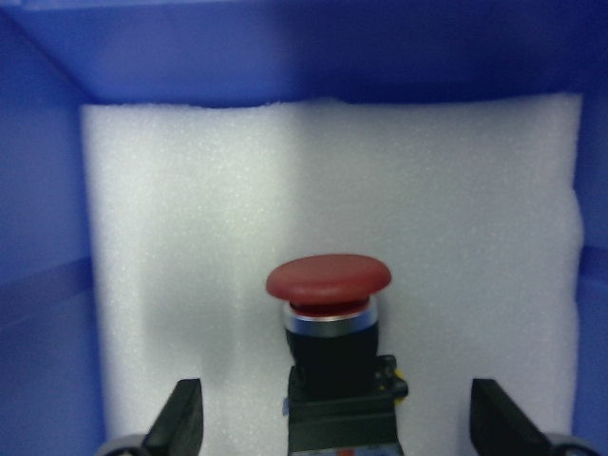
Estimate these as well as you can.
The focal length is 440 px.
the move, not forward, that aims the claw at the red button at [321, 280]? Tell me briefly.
The move is 0.3 inches to the left and 1.8 inches up.
